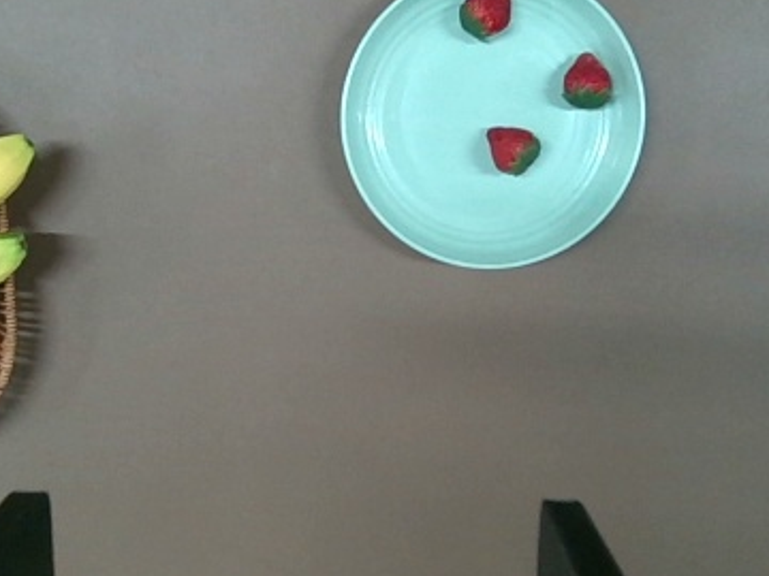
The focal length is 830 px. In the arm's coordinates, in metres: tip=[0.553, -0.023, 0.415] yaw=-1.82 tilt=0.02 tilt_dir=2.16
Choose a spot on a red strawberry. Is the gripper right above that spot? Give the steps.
Red strawberry: at (485, 11)
Where the gripper would land: (343, 260)
Gap right in the picture ≈ 0.094 m
Gap up in the picture ≈ 0.163 m
Picture right, in the arm's axes = (cos(yaw), sin(yaw)) = (cos(-1.82), sin(-1.82)) = (-0.247, -0.969)
Picture up, in the arm's axes = (-sin(yaw), cos(yaw)) = (0.969, -0.247)
Move = gap right · picture right + gap up · picture up = 0.094 · (-0.247, -0.969) + 0.163 · (0.969, -0.247) = (0.135, -0.131) m
New position = tip + move = (0.553, -0.023) + (0.135, -0.131) = (0.688, -0.154) m
Distance to move = √(0.135² + (-0.131)²) = 0.188 m
Lined up (within 0.02 m)? 0.188 ≥ 0.02, so no
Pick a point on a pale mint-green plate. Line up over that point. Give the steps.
Pale mint-green plate: at (424, 90)
Where the gripper would land: (343, 260)
Gap right in the picture ≈ 0.056 m
Gap up in the picture ≈ 0.115 m
Picture right, in the arm's axes = (cos(yaw), sin(yaw)) = (cos(-1.82), sin(-1.82)) = (-0.247, -0.969)
Picture up, in the arm's axes = (-sin(yaw), cos(yaw)) = (0.969, -0.247)
Move = gap right · picture right + gap up · picture up = 0.056 · (-0.247, -0.969) + 0.115 · (0.969, -0.247) = (0.098, -0.083) m
New position = tip + move = (0.553, -0.023) + (0.098, -0.083) = (0.651, -0.106) m
Distance to move = √(0.098² + (-0.083)²) = 0.128 m
Already lined up (within 0.02 m)? 0.128 ≥ 0.02, so no
